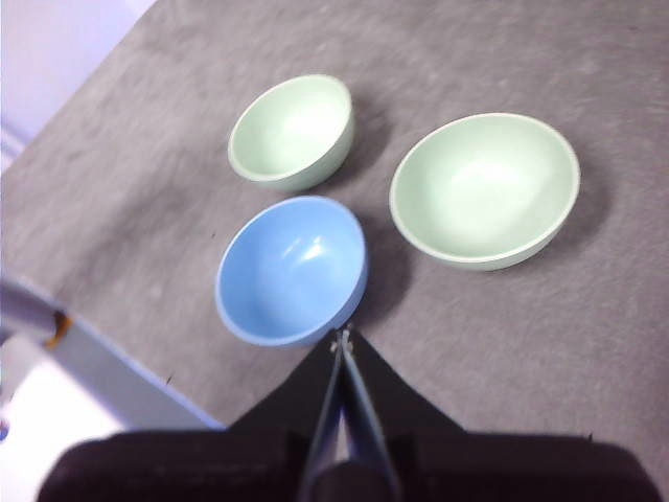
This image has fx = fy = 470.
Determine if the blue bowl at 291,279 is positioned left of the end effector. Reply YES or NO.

YES

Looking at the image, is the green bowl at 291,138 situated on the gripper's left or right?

left

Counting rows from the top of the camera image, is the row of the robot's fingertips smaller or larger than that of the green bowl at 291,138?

larger

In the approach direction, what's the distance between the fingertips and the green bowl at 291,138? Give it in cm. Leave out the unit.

42.2

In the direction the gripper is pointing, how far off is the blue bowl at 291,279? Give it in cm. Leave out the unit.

28.6

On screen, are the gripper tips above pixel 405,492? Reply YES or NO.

YES

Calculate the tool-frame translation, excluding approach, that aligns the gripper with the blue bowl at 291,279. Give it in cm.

4.8 left, 11.4 down

